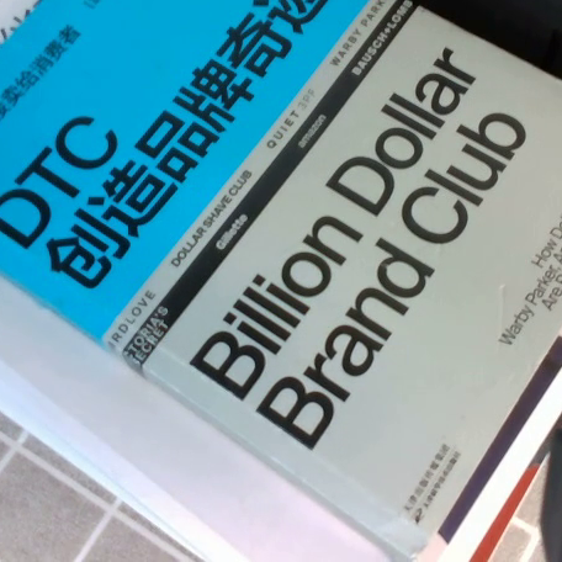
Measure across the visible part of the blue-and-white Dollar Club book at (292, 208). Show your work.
True size ≈ 23.3 cm
Edges: (4, 44), (545, 352)
Size in pixels = sqrt((545 - 4)^2 + (352 - 44)^2) = 623 px
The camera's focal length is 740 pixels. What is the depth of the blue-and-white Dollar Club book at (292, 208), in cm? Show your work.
Distance from the camera = focal length * true size / size in pixels = 740 * 23.3 / 623 = 27.7 cm
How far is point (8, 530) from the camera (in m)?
0.298
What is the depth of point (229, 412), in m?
0.244
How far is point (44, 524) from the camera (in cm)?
29.8
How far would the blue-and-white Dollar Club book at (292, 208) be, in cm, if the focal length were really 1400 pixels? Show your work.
Distance from the camera = focal length * true size / size in pixels = 1400 * 23.3 / 623 = 52.4 cm
